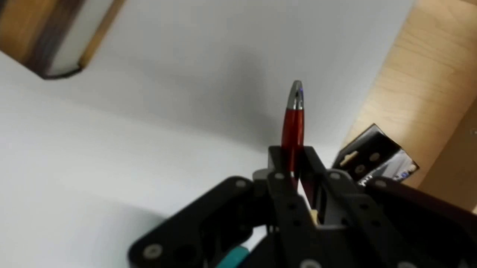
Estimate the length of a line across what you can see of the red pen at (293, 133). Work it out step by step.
Physical span ≈ 1.2 cm
Opposite edges: (282, 133), (303, 134)
Span in pixels = √((303 − 282)² + (134 − 133)²) = 21 px
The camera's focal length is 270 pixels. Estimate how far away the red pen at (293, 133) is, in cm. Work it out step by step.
Depth = focal length × physical span ÷ span in pixels = 270 × 1.2 ÷ 21 = 15.4 cm
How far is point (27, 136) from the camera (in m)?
0.192
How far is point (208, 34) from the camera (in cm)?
16.6
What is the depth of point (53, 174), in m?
0.203
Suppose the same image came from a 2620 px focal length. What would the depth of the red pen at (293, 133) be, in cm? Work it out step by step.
Depth = focal length × physical span ÷ span in pixels = 2620 × 1.2 ÷ 21 = 149.7 cm
